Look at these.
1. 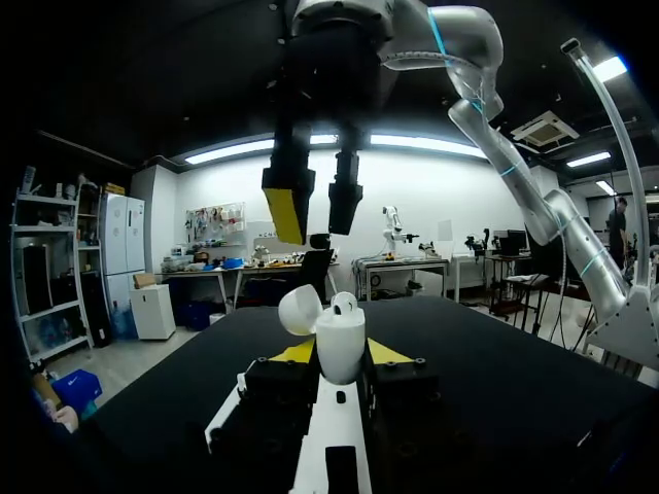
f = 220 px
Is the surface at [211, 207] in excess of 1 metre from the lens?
Yes.

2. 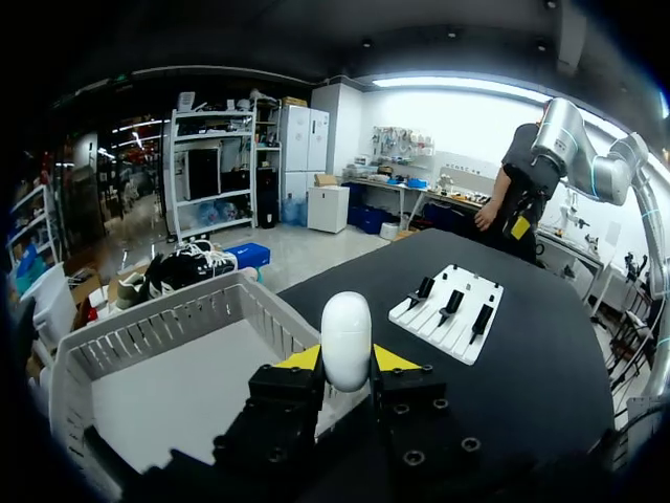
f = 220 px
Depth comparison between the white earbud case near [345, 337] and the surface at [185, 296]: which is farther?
From the camera's viewpoint, the farther of the white earbud case near [345, 337] and the surface at [185, 296] is the surface at [185, 296].

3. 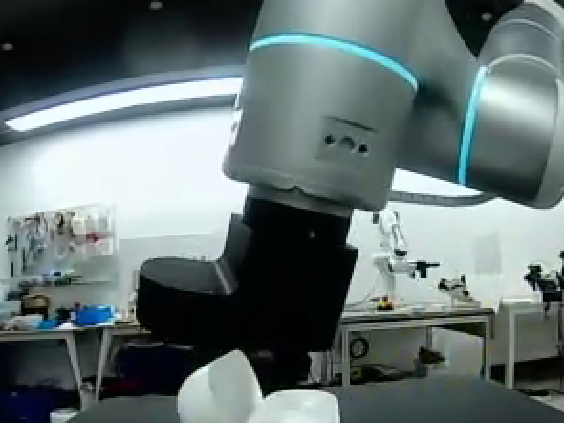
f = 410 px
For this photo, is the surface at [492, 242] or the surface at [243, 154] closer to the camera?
Checking the surface at [492, 242] against the surface at [243, 154], the one with less depth is the surface at [243, 154].

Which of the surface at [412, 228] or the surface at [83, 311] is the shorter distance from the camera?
Looking at the surface at [412, 228] and the surface at [83, 311], the camera sits closer to the surface at [83, 311].

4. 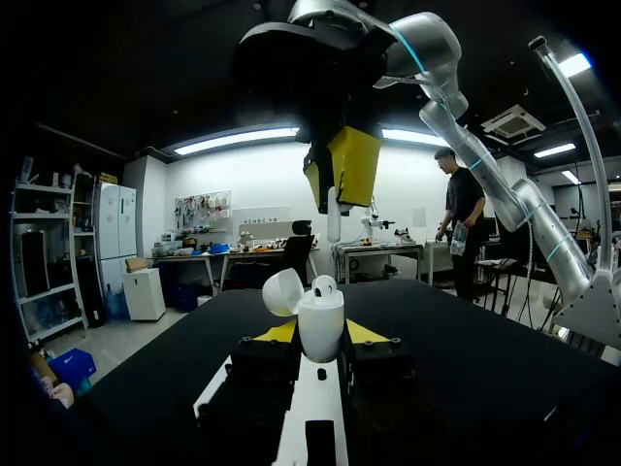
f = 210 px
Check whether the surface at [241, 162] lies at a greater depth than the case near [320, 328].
Yes.

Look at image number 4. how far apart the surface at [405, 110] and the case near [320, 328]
Going straight from the surface at [405, 110] to the case near [320, 328] covers 3.7 metres.

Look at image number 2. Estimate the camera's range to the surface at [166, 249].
The image puts the surface at [166, 249] at a depth of 2.0 metres.

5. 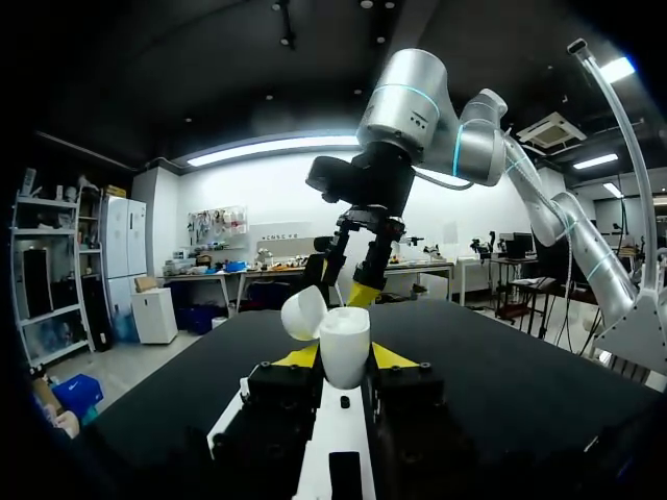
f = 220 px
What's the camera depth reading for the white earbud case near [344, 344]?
The depth of the white earbud case near [344, 344] is 0.1 metres.

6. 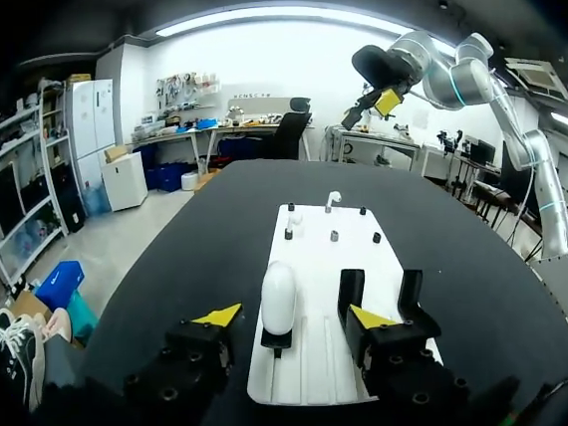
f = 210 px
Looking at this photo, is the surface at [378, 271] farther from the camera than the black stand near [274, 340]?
Yes.

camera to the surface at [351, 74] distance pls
The surface at [351, 74] has a depth from the camera of 2.4 metres.

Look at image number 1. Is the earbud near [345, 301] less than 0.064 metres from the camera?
No.

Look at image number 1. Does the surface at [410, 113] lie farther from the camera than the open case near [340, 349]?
Yes.

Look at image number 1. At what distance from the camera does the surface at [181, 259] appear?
The surface at [181, 259] lies at roughly 2.6 metres from the camera.

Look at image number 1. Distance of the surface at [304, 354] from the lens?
Relative to the camera, the surface at [304, 354] sits at a depth of 0.1 metres.

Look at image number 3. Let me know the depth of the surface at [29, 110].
The distance between the lens and the surface at [29, 110] is 3.0 metres.

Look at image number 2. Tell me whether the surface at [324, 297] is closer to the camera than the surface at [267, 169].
Yes.

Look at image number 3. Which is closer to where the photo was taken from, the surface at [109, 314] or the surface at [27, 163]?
Of the surface at [109, 314] and the surface at [27, 163], the one in front from the camera's view is the surface at [109, 314].

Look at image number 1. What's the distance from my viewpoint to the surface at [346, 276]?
From where the picture was taken, the surface at [346, 276] is about 3.1 metres away.

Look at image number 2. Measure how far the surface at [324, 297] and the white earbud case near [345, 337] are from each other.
The Euclidean distance from the surface at [324, 297] to the white earbud case near [345, 337] measures 0.3 metres.

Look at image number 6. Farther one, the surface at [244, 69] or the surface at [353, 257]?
Seen from the camera, of the surface at [244, 69] and the surface at [353, 257] the further one is the surface at [244, 69].

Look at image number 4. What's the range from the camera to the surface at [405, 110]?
The image puts the surface at [405, 110] at a depth of 2.7 metres.

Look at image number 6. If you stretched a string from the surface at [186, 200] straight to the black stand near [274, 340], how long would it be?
Going straight from the surface at [186, 200] to the black stand near [274, 340] covers 2.4 metres.

